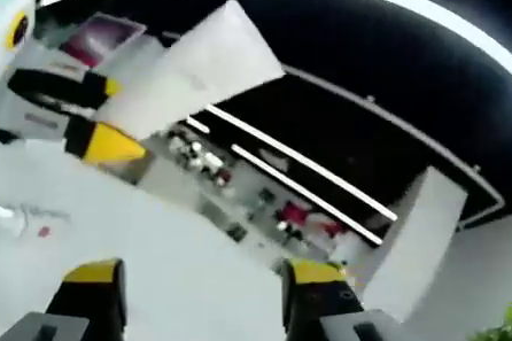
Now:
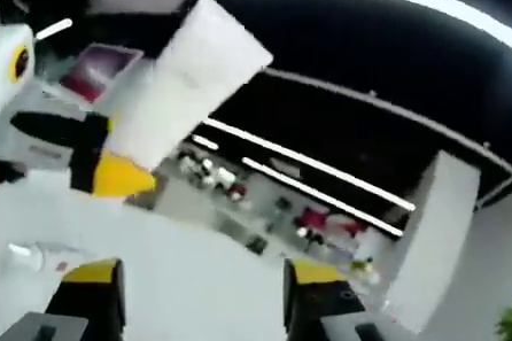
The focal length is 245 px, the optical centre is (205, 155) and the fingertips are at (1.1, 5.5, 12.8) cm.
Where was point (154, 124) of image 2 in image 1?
[150, 106]
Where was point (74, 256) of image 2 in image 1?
[55, 221]
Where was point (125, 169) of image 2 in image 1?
[118, 142]
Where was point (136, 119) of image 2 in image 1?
[133, 100]
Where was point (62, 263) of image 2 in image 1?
[44, 228]
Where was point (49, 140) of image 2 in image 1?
[47, 107]
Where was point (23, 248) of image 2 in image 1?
[6, 209]
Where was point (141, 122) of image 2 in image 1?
[138, 104]
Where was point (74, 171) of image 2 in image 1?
[68, 139]
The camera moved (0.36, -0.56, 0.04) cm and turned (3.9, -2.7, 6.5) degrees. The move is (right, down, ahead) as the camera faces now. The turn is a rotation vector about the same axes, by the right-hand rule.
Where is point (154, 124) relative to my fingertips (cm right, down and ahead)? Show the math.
Match in image 1: (150, 106)
Lens distortion: small
With the camera's turn undone = (150, 106) rotated by (-3.9, 2.7, -6.5) degrees = (158, 129)
Parallax in y = 129 - 124 = 5 px, too small to triangulate
Estimated depth ≈ 16.8 cm
Right of the camera = (x - centre x) · depth / focal length = (154 - 205) · 16.8 / 245 = -3.5 cm
Down from the camera = (y - centre y) · depth / focal length = (124 - 155) · 16.8 / 245 = -2.1 cm
From the fingertips = (right, down, depth) - fingertips = (-3.5, -2.1, 16.8) - (1.1, 5.5, 12.8) = (-4.6, -7.6, 4.0) cm
Between the fingers? no
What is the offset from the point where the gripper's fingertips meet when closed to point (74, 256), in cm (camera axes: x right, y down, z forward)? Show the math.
Match in image 1: (55, 221)
Lens distortion: too large to triangulate
Estimated depth ≈ 24.6 cm
Right of the camera ≈ -15.8 cm
Down from the camera ≈ 12.2 cm
From the fingertips = (right, down, depth) - fingertips = (-15.8, 12.2, 24.6) - (1.1, 5.5, 12.8) = (-16.9, 6.7, 11.8) cm
Between the fingers? no
